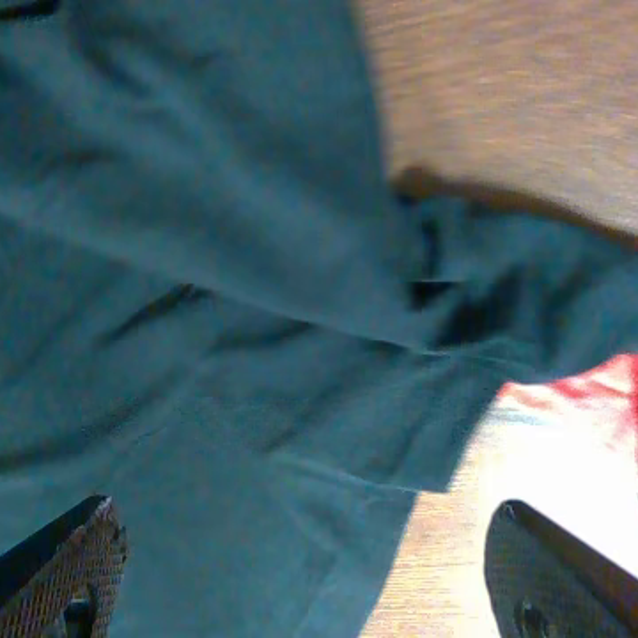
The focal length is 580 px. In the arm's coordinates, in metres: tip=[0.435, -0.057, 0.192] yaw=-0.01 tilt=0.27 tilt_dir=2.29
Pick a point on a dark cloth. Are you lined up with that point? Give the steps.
Dark cloth: at (105, 291)
Where the gripper would land: (376, 304)
Offset right in the image ≈ -0.148 m
Offset up in the image ≈ -0.002 m
Image right, in the arm's axes = (cos(yaw), sin(yaw)) = (cos(-0.01), sin(-0.01)) = (1.000, -0.010)
Image up, in the arm's axes = (-sin(yaw), cos(yaw)) = (0.010, 1.000)
Move = offset right × image right + offset up × image up = -0.148 × (1.000, -0.010) + (-0.002) × (0.010, 1.000) = (-0.148, -0.001) m
New position = tip + move = (0.435, -0.057) + (-0.148, -0.001) = (0.287, -0.058) m
Distance to move = √((-0.148)² + (-0.001)²) = 0.148 m
Lined up (within 0.02 m)? 0.148 ≥ 0.02, so no
